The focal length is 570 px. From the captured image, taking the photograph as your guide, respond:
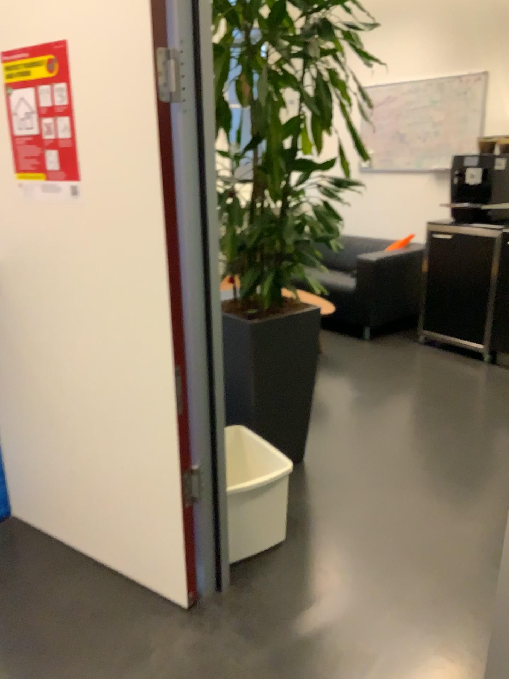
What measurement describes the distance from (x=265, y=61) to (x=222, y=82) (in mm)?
182

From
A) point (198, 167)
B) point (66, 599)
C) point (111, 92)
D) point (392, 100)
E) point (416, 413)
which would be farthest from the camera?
point (392, 100)

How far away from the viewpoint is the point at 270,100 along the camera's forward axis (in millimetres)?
2123

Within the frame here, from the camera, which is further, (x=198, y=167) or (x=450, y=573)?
(x=450, y=573)

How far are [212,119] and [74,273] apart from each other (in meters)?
0.80

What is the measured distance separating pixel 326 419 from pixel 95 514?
151 cm

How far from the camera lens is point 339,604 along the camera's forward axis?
1.81 m

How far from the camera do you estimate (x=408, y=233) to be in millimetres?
4789

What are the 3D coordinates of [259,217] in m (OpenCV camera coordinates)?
(0.03, -0.46, 2.28)

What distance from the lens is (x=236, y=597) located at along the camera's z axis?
1.86m

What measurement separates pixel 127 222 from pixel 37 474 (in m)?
1.09

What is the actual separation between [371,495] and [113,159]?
5.56 feet

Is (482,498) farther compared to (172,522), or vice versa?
(482,498)

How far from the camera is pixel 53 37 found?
4.89 ft

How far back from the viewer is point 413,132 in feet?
15.0

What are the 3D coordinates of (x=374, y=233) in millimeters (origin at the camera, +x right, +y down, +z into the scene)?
(1044, -855, 4961)

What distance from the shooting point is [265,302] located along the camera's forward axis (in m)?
2.37

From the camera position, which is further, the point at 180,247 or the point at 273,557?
the point at 273,557

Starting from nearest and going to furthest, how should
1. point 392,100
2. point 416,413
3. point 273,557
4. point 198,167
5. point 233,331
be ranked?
point 198,167 → point 273,557 → point 233,331 → point 416,413 → point 392,100

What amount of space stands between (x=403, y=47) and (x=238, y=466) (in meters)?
3.84

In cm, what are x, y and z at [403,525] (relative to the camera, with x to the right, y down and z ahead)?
(58, 74, 220)

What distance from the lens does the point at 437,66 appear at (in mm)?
4344

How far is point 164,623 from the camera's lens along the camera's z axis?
1750 millimetres
